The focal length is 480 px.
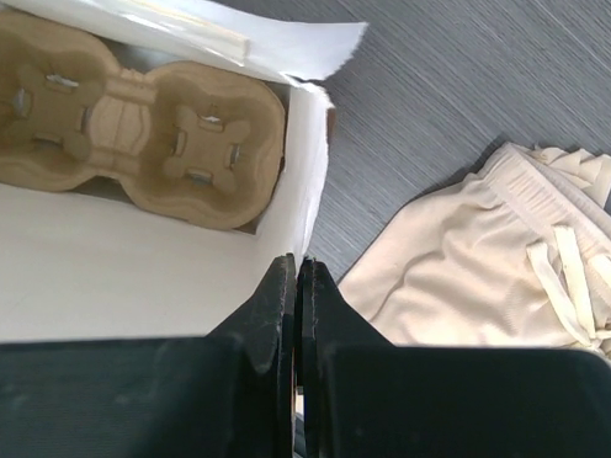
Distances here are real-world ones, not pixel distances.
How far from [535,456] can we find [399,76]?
1.164 feet

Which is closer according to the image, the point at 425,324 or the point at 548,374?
the point at 548,374

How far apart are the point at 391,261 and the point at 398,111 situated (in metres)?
0.12

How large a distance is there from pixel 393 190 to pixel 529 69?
5.24 inches

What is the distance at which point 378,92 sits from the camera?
0.36 metres

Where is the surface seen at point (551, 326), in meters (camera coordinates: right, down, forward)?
(0.186, 0.074, 0.362)

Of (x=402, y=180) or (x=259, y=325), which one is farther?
(x=402, y=180)

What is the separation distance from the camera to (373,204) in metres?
0.38

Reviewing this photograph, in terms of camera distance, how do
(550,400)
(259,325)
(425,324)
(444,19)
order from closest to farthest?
(550,400) < (259,325) < (444,19) < (425,324)

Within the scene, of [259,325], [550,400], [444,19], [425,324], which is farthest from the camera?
[425,324]

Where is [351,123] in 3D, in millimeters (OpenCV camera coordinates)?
(35, -81, 367)

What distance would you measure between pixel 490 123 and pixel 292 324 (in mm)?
318

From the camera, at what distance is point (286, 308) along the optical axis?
10.1 centimetres

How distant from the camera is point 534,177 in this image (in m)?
0.34

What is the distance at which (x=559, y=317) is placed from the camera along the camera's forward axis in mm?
356

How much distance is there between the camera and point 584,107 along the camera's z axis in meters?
0.35

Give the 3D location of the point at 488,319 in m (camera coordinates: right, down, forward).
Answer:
(0.139, 0.069, 0.365)

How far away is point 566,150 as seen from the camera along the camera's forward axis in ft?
1.19

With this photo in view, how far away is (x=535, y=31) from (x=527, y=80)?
0.114 feet

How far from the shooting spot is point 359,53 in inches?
13.97

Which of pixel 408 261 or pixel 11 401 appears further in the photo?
pixel 408 261

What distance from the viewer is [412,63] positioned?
1.160 feet

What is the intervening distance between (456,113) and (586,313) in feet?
0.58
